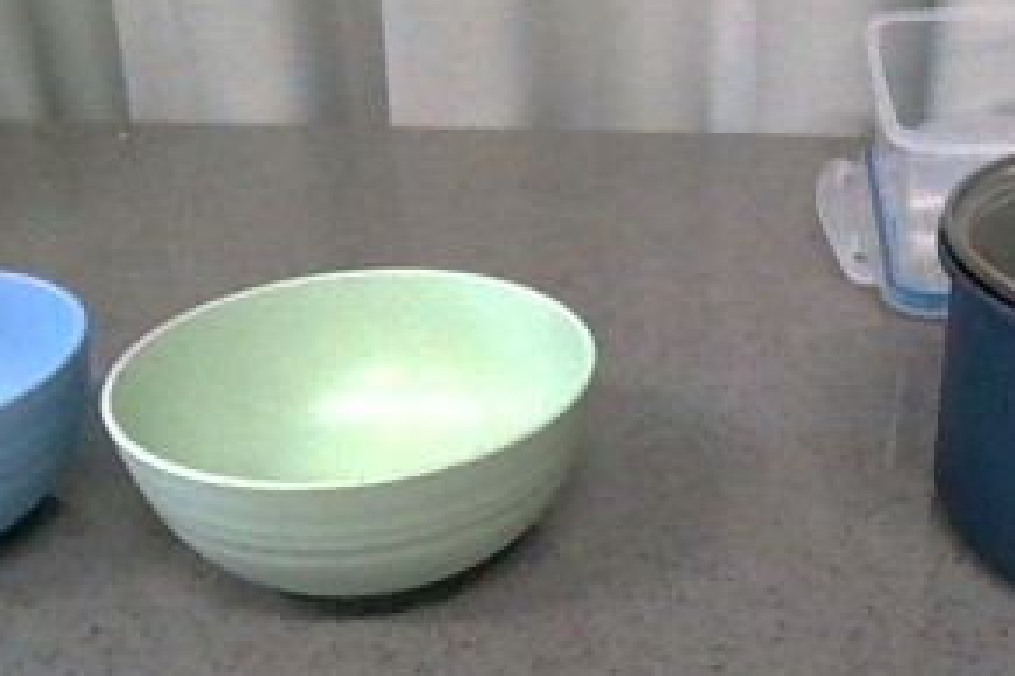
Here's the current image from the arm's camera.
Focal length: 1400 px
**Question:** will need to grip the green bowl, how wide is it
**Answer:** About 12.5 cm

